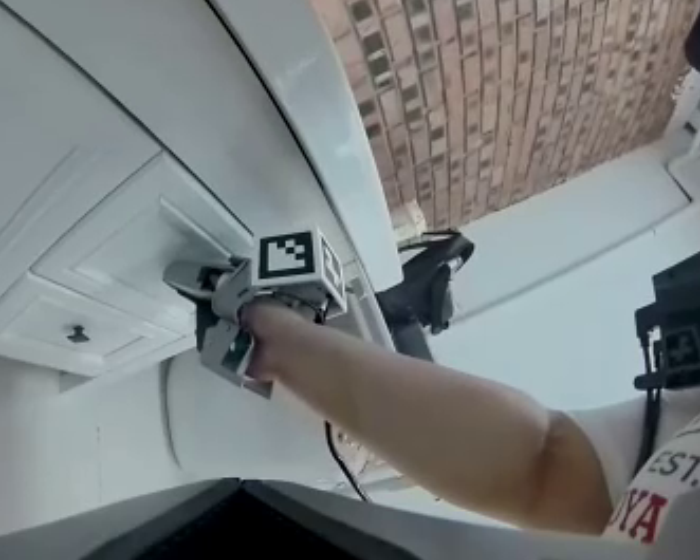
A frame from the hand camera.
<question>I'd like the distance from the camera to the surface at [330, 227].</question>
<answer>417 mm</answer>
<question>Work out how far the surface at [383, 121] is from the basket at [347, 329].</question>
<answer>Not in frame</answer>
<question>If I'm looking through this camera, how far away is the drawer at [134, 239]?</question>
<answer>292 mm</answer>
